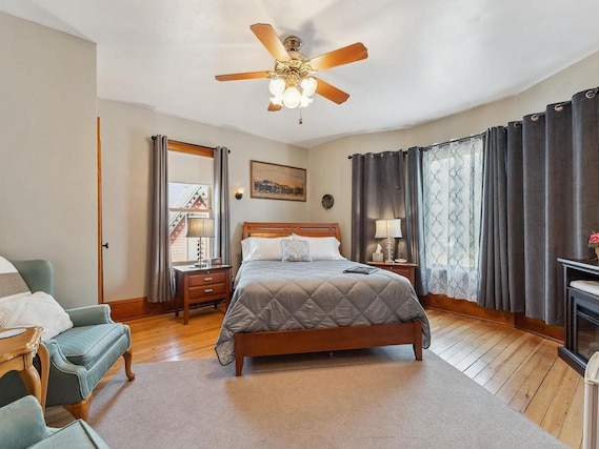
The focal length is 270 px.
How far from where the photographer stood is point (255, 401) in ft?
6.25

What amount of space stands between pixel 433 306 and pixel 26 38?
17.8 ft

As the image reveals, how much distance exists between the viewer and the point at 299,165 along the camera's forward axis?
5.38 metres

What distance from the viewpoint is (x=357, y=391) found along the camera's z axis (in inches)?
80.5

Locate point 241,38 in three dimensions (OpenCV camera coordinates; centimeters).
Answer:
(-49, -155, 220)

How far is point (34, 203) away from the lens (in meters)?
1.99

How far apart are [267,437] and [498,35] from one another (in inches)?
134

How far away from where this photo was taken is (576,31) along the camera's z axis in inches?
89.3

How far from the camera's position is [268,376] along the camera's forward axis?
221 centimetres

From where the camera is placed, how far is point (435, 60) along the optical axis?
260 centimetres

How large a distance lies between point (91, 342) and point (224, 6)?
2462 millimetres

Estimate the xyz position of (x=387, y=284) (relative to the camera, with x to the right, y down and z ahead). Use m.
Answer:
(0.81, 0.56, 2.53)

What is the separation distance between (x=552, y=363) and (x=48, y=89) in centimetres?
490

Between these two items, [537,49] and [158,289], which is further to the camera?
[158,289]

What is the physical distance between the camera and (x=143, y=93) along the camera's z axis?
3.10 m

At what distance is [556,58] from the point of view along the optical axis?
2650 millimetres

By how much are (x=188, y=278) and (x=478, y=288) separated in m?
3.75

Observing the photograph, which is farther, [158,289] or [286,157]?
[286,157]

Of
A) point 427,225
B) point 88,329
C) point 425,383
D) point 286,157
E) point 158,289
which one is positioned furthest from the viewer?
point 286,157

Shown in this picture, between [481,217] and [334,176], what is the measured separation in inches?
95.9

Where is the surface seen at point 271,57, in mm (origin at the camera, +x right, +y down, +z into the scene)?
(-270, -1554, 2471)

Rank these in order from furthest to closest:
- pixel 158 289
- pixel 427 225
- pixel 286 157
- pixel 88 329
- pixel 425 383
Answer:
1. pixel 286 157
2. pixel 427 225
3. pixel 158 289
4. pixel 425 383
5. pixel 88 329

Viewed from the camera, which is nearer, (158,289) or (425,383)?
(425,383)
